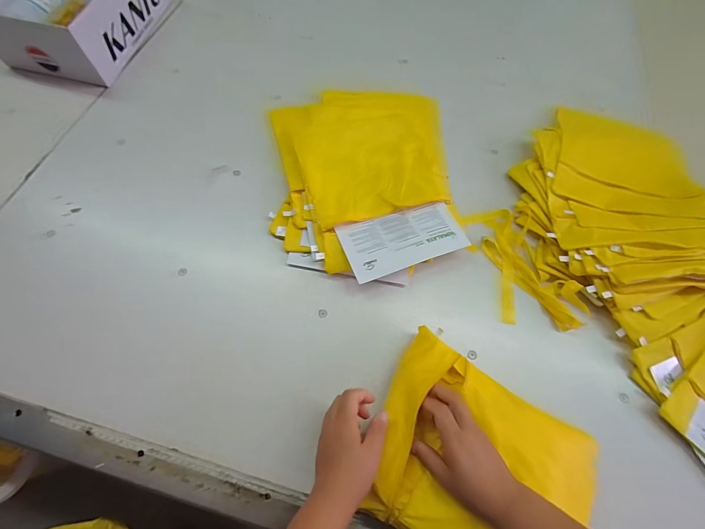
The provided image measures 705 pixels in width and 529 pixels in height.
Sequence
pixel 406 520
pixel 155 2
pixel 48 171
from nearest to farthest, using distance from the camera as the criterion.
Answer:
pixel 406 520 < pixel 48 171 < pixel 155 2

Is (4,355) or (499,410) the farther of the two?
(4,355)

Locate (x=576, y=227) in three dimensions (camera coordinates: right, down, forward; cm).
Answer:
(39.6, -6.5, 56.7)

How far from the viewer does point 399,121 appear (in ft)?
2.261

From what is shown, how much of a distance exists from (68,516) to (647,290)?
1.936 metres

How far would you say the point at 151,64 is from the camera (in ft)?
2.565

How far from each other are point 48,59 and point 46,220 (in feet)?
1.285

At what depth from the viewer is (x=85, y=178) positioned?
0.614 meters

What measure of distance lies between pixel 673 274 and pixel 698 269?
34 millimetres

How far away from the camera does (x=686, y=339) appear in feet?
1.706

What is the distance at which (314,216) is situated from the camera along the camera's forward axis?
22.41 inches

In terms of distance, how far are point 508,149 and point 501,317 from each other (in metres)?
0.366

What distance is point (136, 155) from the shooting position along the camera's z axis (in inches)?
25.68

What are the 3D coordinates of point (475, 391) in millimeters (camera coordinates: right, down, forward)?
(165, 170, 430)

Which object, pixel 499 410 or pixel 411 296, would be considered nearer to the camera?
pixel 499 410

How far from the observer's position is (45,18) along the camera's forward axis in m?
0.691

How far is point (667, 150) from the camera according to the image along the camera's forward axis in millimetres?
646

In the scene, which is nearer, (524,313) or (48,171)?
(524,313)

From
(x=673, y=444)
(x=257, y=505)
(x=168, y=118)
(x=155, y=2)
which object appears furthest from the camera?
(x=155, y=2)

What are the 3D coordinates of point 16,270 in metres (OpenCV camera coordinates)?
(-0.566, 0.011, 0.542)

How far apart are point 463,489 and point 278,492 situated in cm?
23.7

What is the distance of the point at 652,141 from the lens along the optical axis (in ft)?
2.164

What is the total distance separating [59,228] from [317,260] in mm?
470
